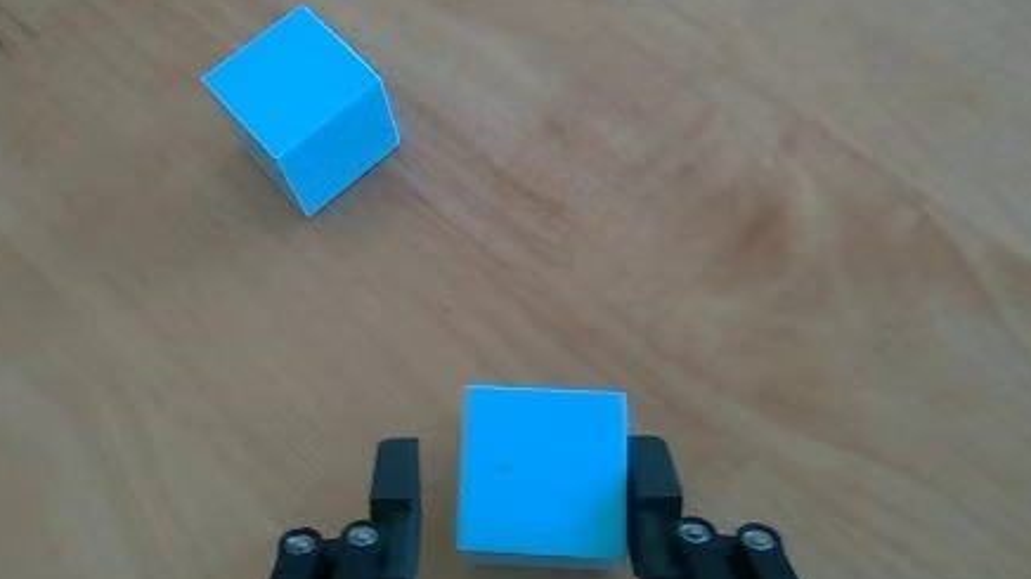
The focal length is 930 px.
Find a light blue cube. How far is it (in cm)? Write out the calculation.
Location: (310, 107)
Endpoints: (253, 38), (363, 174)
Apparent span = √((363 - 253)² + (174 - 38)²) = 175 px
Physical span ≈ 4.1 cm
Depth = focal length · physical span / apparent span = 930 · 4.1 / 175 = 21.8 cm
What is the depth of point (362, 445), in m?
0.204
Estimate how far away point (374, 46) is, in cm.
24.7
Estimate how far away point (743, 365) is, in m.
0.203
